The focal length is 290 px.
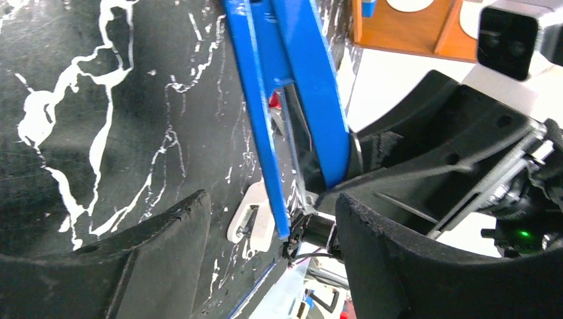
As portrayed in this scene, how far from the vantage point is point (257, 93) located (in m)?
0.125

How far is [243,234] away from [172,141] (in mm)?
142

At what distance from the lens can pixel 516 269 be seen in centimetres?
4.0

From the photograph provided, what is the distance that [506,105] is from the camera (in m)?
0.163

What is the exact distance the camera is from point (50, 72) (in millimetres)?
105

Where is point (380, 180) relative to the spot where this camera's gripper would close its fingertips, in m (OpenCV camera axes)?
(0.062, -0.007, 0.017)

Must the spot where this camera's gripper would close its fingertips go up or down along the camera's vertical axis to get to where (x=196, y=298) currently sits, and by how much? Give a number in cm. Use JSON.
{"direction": "down", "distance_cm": 10.8}

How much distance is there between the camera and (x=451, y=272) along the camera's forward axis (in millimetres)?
50

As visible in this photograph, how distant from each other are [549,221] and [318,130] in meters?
0.232

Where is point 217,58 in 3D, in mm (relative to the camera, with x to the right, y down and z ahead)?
(-40, -70, 195)

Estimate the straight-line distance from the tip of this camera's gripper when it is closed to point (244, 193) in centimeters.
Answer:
15.3

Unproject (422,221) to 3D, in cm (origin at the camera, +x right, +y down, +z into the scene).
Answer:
(9.6, 3.9, 18.7)

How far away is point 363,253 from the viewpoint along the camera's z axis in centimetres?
9.8

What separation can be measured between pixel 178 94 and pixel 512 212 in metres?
0.265

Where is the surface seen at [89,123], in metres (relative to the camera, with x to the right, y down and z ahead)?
(-0.082, -0.017, 0.124)

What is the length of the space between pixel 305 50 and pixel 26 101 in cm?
10.8

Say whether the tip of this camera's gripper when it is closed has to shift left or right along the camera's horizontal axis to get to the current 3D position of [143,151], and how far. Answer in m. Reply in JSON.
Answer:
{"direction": "left", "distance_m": 0.071}

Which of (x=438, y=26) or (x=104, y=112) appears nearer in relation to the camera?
(x=104, y=112)

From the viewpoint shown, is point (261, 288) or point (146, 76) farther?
point (261, 288)

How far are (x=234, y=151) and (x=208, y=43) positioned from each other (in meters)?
0.098

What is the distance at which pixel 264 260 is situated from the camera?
436 millimetres

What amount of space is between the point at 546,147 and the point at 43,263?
222 millimetres

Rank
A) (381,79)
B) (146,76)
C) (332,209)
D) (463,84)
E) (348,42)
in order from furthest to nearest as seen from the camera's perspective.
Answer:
(381,79)
(348,42)
(463,84)
(332,209)
(146,76)

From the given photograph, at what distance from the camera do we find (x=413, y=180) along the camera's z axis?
0.568ft

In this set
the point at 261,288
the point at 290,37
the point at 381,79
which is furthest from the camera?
the point at 381,79

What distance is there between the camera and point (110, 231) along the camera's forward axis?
151 millimetres

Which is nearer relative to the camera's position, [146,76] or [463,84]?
[146,76]
